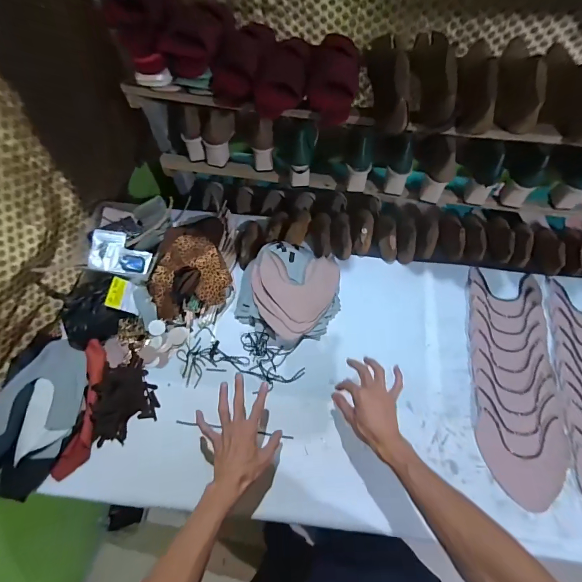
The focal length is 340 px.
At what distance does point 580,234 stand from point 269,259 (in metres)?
0.780

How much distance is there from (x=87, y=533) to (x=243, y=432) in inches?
45.86

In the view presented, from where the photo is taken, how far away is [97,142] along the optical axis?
2.913 ft

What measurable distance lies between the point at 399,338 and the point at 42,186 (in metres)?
0.850

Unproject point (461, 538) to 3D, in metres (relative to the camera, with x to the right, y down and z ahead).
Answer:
(0.200, 0.290, 0.399)

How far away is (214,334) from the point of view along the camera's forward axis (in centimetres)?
78.1

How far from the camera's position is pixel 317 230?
2.865ft

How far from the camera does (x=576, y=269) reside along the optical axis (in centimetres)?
81.3

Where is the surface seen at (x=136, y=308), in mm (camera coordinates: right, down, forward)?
(-346, 39, 762)

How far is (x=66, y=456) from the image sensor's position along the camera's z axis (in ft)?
2.140

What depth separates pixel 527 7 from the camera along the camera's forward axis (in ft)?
2.447

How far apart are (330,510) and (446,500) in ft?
0.862

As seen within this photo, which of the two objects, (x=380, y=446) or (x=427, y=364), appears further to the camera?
(x=427, y=364)

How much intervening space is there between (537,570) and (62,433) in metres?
0.780

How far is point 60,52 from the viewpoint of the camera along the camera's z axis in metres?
0.757

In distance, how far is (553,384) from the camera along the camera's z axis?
70.7cm

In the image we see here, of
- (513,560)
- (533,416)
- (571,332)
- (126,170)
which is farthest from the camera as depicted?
(126,170)

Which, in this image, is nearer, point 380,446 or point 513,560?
point 513,560

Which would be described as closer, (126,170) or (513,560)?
(513,560)

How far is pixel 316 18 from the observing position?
2.720 ft

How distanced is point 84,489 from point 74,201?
2.094ft

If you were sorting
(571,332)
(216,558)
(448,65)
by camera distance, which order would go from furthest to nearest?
(216,558) > (571,332) > (448,65)

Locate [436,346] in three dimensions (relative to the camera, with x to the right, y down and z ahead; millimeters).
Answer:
(321, 122, 753)
